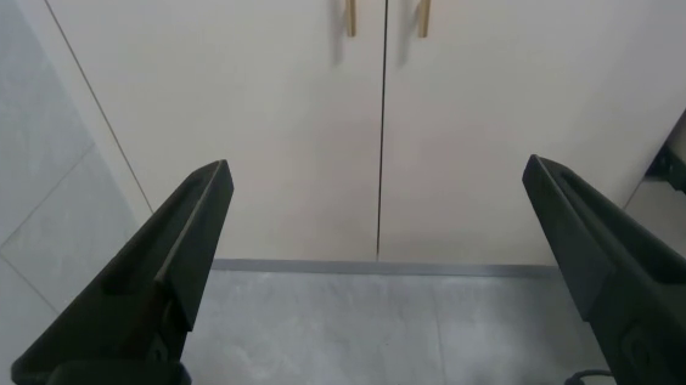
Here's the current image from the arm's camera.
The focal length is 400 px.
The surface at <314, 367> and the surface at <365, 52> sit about 55.0 centimetres from each other.
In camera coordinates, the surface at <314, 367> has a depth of 71.8 centimetres.
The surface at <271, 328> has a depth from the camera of 78.0 centimetres.
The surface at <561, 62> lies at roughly 46.5 centimetres from the camera.
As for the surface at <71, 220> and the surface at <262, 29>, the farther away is the surface at <71, 220>.
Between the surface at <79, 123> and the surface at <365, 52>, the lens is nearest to the surface at <365, 52>.
